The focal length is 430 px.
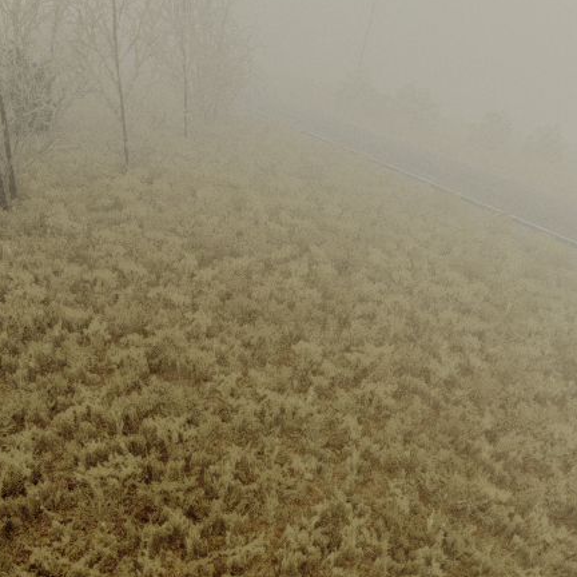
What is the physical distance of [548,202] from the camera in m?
20.9

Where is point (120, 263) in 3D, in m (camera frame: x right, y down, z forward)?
(-3.39, -0.47, 8.72)

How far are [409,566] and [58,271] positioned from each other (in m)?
8.33

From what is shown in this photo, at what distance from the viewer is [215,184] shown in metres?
15.1

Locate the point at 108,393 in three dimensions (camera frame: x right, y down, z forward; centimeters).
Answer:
(-272, 160, 636)

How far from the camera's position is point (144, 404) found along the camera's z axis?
19.2ft

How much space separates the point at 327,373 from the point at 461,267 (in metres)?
6.47

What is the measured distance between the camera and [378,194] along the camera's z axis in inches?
681

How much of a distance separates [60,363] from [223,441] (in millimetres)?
3028

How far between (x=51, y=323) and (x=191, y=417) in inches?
134

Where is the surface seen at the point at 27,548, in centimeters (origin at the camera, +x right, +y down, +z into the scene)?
(-255, 254, 399)

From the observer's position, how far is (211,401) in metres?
6.40

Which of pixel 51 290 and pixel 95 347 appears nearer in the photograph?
pixel 95 347

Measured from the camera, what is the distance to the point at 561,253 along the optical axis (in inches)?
537

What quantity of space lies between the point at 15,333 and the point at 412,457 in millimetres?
6522

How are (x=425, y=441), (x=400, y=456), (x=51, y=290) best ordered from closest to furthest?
(x=400, y=456) → (x=425, y=441) → (x=51, y=290)

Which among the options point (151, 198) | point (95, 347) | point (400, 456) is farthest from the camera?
point (151, 198)

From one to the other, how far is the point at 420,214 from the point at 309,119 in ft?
61.4

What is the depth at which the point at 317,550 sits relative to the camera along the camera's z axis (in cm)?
443

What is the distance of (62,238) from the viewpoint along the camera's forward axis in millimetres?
9513

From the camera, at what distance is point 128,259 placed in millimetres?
9438

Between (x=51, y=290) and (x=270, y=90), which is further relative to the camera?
(x=270, y=90)

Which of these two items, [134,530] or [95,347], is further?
[95,347]
